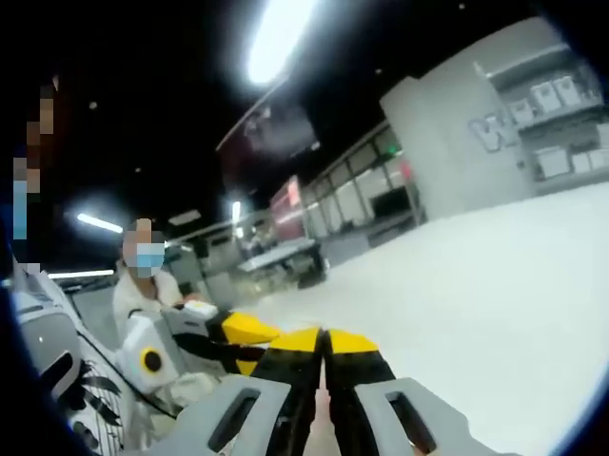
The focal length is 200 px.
What's the z-distance of the spot at pixel (471, 129) from the camera?
around 6.5 ft
From the viewpoint of this shot, is the spot at pixel (321, 405) under 1 ft away?
yes
How far away from the viewer does the spot at pixel (474, 169) sit?
around 7.2 ft
